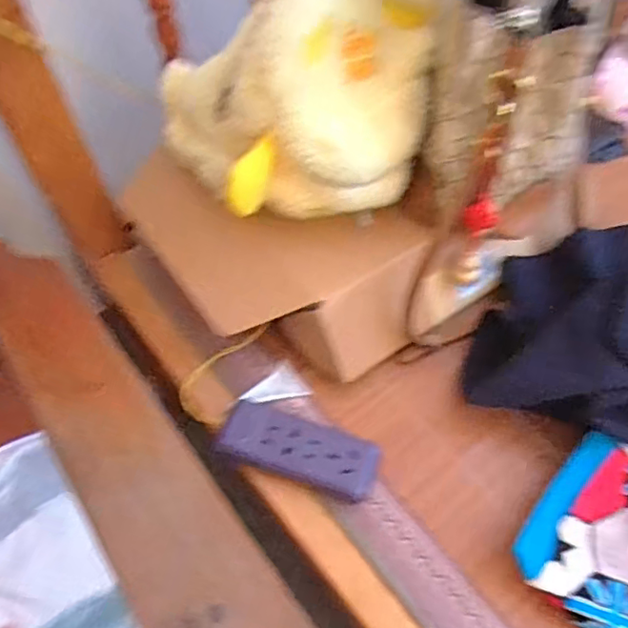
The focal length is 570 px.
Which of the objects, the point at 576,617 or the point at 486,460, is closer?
the point at 576,617

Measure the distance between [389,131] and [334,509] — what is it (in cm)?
31.4

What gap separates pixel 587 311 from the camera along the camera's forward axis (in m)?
0.471

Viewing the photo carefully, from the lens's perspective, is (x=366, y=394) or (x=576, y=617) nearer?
(x=576, y=617)

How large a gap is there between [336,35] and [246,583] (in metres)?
0.397

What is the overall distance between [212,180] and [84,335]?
18.1 centimetres

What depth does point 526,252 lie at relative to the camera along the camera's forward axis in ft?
1.878

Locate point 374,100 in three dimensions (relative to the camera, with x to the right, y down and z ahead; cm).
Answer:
(4.9, -16.9, 46.6)

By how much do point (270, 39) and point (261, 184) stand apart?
0.334ft

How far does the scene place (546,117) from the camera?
1.393 ft

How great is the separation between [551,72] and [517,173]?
0.078 metres

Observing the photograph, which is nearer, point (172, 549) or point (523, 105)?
point (172, 549)

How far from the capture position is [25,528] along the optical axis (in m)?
0.548

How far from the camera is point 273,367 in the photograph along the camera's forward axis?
543 mm

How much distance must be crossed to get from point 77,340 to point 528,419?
0.379 metres

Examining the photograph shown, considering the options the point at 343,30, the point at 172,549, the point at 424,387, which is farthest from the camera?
the point at 424,387

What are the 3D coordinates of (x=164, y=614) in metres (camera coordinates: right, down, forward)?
(-0.074, 0.149, 0.275)

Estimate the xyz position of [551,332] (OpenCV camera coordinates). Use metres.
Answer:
(0.209, 0.016, 0.484)

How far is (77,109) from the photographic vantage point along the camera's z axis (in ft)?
1.675

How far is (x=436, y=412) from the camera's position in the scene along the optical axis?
0.510 meters

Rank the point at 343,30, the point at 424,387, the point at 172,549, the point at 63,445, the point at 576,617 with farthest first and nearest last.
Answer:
the point at 424,387 → the point at 343,30 → the point at 576,617 → the point at 63,445 → the point at 172,549

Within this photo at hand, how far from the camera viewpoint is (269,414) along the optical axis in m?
0.496

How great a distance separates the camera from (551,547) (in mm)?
414
